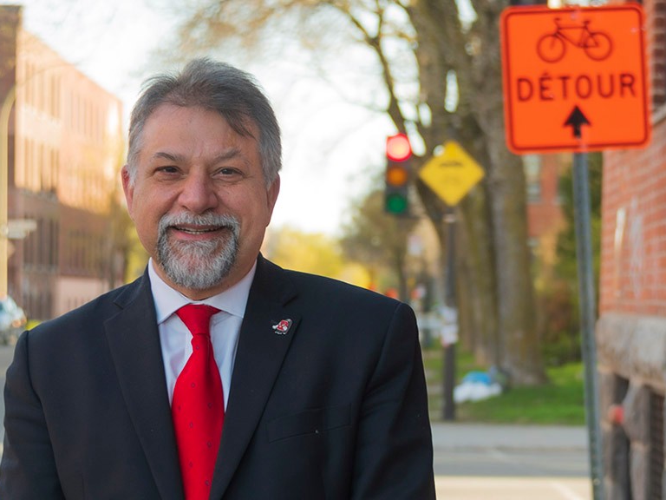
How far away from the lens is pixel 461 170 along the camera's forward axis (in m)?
19.2

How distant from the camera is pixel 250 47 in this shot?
2599 cm

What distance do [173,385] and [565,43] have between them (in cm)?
373

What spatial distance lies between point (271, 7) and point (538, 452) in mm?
11608

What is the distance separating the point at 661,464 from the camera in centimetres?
836

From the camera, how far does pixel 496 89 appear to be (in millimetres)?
22443

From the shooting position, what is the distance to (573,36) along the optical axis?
678 cm

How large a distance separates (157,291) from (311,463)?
0.54 meters

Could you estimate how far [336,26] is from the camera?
2734cm

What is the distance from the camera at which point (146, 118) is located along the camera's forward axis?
3.46 meters

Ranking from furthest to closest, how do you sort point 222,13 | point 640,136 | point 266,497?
point 222,13
point 640,136
point 266,497

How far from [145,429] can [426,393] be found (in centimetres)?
64

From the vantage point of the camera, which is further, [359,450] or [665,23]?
[665,23]

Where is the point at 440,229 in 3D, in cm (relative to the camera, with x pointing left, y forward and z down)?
(-224, 3323, -42)

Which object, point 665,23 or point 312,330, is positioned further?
point 665,23

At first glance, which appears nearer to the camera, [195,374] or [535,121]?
[195,374]

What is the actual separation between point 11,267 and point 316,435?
6696 cm

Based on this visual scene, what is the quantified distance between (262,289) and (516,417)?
1674cm

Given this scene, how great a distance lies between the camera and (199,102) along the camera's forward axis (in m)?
3.41

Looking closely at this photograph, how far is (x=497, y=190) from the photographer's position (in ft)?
79.9

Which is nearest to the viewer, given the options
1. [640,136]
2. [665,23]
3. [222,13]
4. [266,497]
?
[266,497]

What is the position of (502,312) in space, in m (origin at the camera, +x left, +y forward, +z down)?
(-2.61, 24.67, 0.97)

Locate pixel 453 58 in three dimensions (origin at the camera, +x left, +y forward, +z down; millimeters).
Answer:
(-1744, 23293, -2777)
